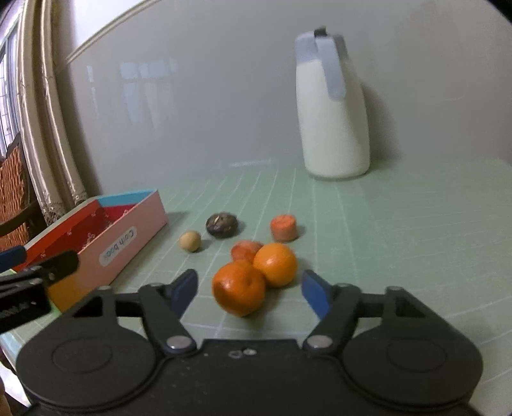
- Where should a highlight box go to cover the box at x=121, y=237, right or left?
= left
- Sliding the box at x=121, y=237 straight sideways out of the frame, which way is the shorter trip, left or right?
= left
